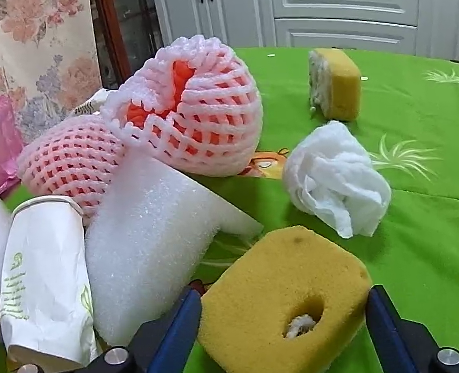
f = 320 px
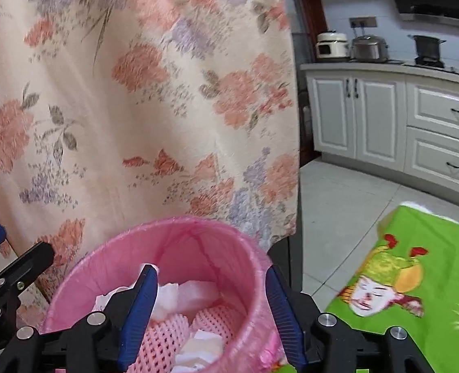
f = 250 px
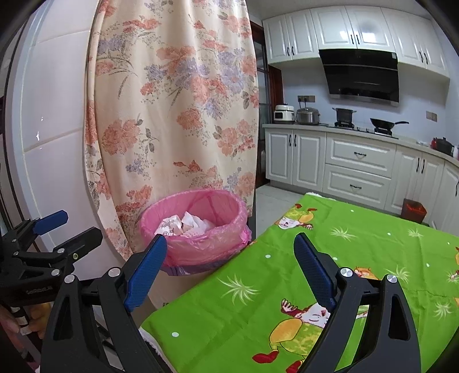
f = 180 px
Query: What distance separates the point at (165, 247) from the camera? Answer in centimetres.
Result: 11.2
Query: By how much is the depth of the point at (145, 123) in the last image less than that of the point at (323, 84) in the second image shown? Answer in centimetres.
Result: 116.5
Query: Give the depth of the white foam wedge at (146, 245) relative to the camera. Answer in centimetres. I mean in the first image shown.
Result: 13.1
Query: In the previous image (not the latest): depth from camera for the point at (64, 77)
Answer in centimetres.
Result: 27.8
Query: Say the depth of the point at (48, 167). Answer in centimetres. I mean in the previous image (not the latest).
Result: 27.3
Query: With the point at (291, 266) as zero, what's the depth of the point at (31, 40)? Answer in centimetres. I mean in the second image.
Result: -53.6
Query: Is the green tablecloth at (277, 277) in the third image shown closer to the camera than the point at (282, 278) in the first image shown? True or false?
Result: False
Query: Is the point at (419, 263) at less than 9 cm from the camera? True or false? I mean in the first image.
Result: False
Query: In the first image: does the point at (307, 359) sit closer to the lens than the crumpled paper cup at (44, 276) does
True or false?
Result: True
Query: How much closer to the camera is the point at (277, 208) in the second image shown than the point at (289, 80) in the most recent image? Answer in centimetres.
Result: 144.8
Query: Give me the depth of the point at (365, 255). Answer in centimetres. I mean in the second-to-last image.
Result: 104.0
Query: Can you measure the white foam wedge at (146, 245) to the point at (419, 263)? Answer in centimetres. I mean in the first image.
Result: 13.0
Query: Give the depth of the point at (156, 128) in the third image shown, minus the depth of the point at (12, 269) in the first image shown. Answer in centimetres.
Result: 34.4
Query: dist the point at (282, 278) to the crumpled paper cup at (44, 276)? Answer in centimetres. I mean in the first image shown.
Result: 10.8
